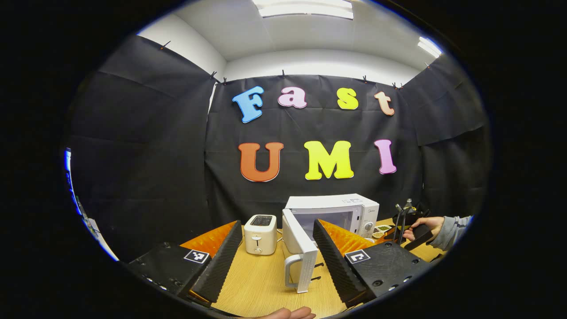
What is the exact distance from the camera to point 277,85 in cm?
99.0

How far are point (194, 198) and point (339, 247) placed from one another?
2.858 ft

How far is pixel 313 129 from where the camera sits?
0.926 metres

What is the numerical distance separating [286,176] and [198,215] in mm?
639

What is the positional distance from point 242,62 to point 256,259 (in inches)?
85.99

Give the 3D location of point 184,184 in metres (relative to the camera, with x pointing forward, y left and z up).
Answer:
(0.667, 0.559, -0.147)

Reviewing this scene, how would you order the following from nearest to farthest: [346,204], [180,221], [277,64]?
[346,204], [180,221], [277,64]

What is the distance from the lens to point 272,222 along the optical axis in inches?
20.64

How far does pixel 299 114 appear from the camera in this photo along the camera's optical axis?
0.944 metres

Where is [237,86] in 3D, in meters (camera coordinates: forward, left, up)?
(1.000, 0.369, 0.725)

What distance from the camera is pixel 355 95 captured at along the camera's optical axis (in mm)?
937

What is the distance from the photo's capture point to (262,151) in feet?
2.995

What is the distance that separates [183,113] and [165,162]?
0.363m

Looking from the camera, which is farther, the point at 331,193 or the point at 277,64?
the point at 277,64

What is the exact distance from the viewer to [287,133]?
3.059 ft

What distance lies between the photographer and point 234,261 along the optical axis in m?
0.380

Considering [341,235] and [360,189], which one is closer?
[341,235]

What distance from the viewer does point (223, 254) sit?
0.248 feet

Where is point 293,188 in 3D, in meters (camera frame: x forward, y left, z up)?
(0.871, -0.079, -0.192)

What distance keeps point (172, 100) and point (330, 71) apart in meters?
1.437

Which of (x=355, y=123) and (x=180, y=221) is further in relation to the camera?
(x=355, y=123)

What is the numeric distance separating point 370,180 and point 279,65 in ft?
5.351

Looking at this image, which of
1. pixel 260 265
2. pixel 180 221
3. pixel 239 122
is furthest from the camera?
pixel 239 122
